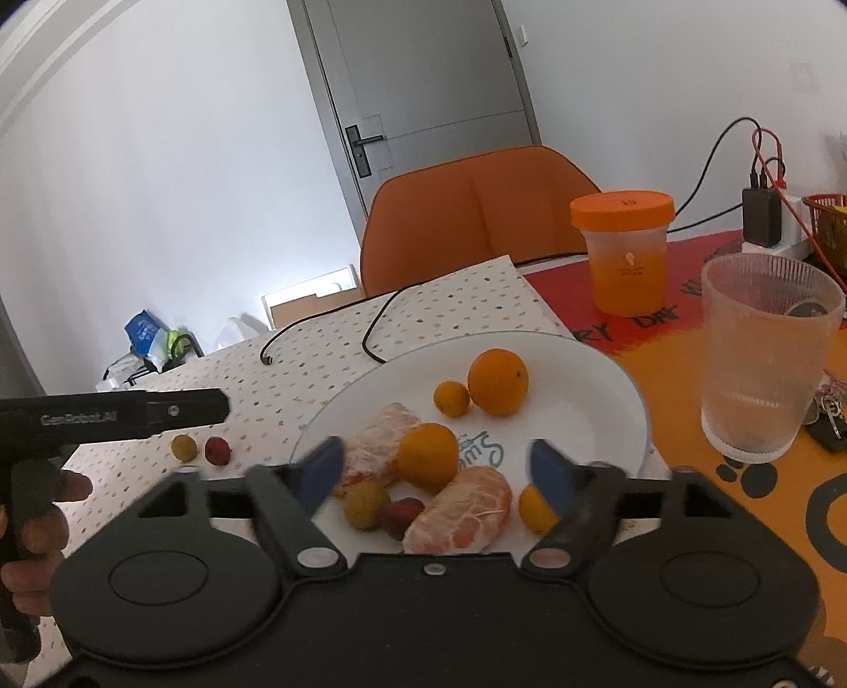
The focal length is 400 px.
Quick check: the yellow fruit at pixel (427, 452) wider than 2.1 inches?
no
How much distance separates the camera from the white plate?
8.7 inches
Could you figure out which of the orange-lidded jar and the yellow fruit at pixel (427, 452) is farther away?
the orange-lidded jar
